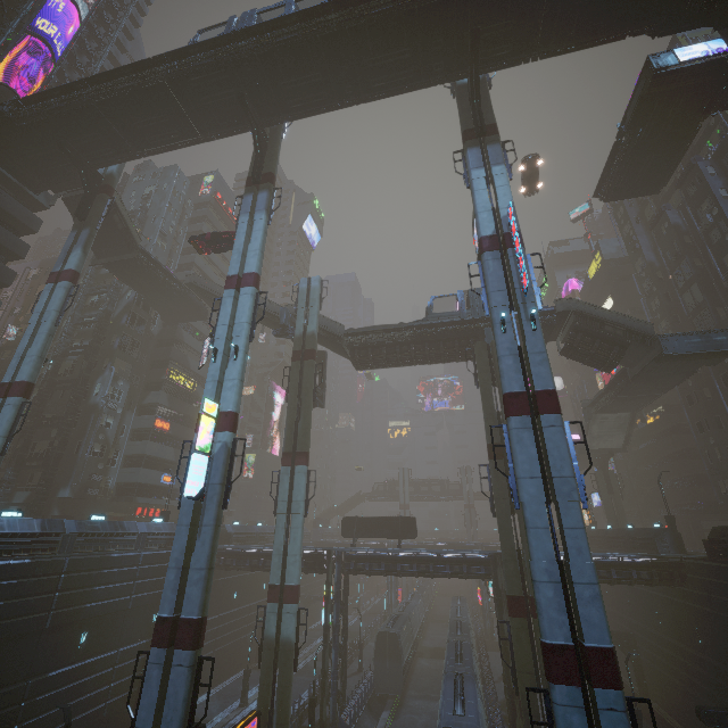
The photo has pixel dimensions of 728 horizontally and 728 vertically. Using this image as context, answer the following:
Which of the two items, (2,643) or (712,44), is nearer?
(2,643)

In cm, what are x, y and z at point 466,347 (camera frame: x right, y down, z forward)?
(901, -144, 3184)

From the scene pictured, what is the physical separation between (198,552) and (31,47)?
1983 inches

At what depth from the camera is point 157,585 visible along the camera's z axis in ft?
94.8

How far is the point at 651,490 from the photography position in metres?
57.3

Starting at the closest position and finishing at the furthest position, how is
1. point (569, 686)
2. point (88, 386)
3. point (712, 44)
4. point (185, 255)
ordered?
point (569, 686) < point (712, 44) < point (88, 386) < point (185, 255)

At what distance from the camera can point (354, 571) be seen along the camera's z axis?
1226 inches

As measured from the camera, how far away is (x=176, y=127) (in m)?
27.6

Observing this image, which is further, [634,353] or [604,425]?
[604,425]

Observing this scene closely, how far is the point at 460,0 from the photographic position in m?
20.8

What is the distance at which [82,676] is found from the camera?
22.7 m

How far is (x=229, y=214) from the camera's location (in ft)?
199

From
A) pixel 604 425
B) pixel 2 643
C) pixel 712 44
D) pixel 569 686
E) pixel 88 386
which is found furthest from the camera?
pixel 604 425

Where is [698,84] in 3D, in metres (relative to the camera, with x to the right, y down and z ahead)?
(22.07, -18.40, 23.98)

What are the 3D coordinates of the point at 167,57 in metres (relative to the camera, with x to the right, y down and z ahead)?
(-12.99, -20.29, 24.09)

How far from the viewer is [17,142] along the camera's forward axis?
28.7m

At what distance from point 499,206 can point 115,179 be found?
32.2 m

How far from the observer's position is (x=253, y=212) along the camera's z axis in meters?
25.7

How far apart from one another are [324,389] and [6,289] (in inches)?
1870

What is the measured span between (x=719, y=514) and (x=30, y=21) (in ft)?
274

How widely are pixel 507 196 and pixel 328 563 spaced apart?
31.1 m

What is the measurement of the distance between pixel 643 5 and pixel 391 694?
5369 cm

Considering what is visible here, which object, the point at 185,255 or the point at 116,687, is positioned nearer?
the point at 116,687
